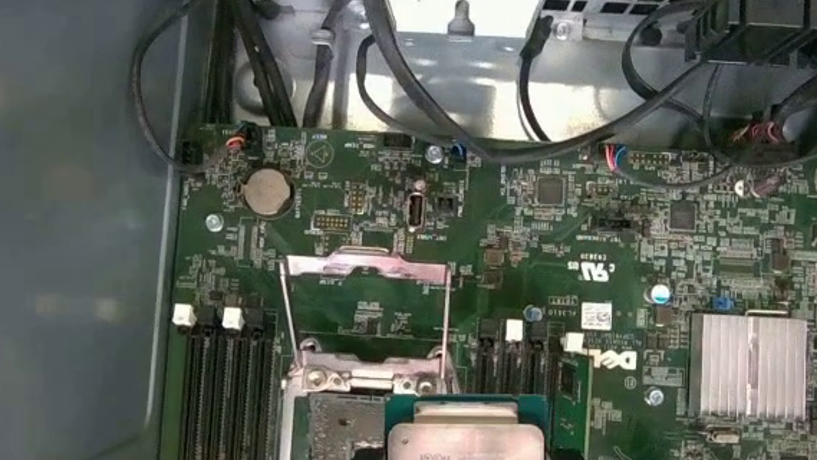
Question: Does the heatsink measure wider than 2.6 centimeters across? Yes or no?
Answer: yes

Question: So how far is the heatsink @ (748, 364) from the cpu cover @ (368, 260)?
Answer: Close to 16.3 centimeters.

